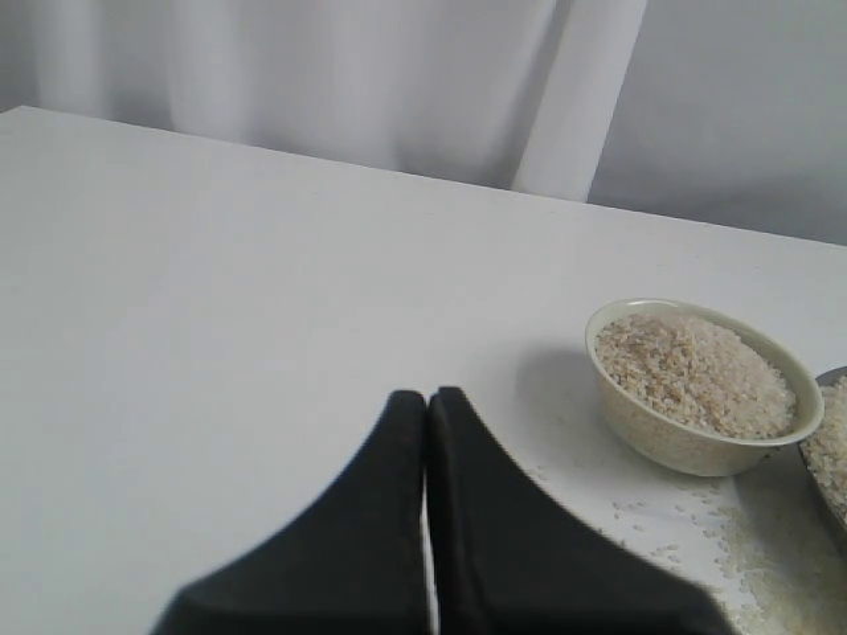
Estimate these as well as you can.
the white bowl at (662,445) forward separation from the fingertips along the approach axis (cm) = 19.2
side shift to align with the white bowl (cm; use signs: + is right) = 12.5
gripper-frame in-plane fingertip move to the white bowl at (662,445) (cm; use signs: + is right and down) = [12.5, 12.6]
